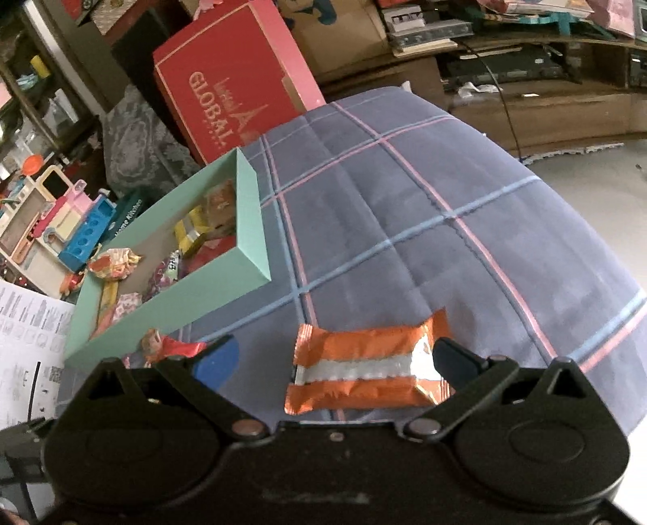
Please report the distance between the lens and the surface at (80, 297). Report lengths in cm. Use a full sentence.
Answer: The photo places the surface at (80, 297) at a depth of 39.4 centimeters.
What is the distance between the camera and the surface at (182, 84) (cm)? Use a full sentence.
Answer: The photo places the surface at (182, 84) at a depth of 54.2 centimeters.
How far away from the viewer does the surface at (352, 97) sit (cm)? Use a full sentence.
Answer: The camera is separated from the surface at (352, 97) by 52.4 centimeters.
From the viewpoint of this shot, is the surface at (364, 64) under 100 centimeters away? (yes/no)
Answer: Yes
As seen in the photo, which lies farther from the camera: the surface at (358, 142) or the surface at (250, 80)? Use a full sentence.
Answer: In this photo, of the surface at (358, 142) and the surface at (250, 80), the more distant one is the surface at (250, 80).
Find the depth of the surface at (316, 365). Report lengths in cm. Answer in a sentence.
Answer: The distance from the camera to the surface at (316, 365) comes out to 20.1 centimeters.
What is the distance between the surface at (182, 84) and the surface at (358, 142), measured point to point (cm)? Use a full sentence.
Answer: The straight-line distance between the surface at (182, 84) and the surface at (358, 142) is 49.0 centimeters.
